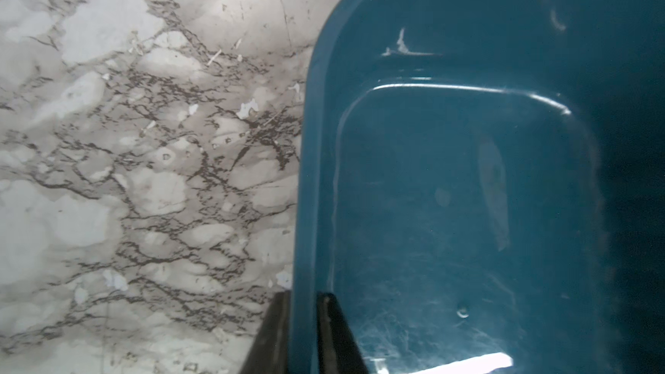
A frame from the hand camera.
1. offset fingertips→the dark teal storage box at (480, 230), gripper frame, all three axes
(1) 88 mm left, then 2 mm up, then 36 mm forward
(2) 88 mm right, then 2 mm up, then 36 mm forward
2
